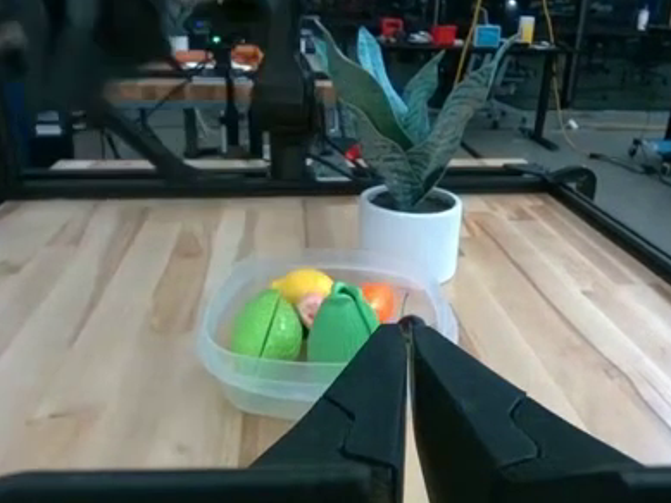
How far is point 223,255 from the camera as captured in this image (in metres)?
0.582

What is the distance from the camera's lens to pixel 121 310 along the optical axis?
48.1 cm

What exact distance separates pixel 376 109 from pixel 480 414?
42.3 cm

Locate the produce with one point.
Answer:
(306, 319)

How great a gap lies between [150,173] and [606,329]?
598mm

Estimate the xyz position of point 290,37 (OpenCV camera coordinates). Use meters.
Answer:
(-0.051, -0.251, 0.661)

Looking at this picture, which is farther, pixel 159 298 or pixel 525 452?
pixel 159 298

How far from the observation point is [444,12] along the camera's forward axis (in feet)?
13.821

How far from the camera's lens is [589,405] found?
36.9 centimetres

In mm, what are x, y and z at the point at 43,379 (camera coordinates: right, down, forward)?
(-200, 89, 395)

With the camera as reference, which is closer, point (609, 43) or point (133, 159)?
point (133, 159)

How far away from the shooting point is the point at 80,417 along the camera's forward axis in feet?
1.184

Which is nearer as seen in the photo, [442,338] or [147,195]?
[442,338]

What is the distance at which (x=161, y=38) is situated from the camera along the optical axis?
31.3 centimetres

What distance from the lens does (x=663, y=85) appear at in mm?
4596

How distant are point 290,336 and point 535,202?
0.499 meters

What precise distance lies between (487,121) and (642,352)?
5.027 metres

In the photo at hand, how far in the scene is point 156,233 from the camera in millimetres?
632
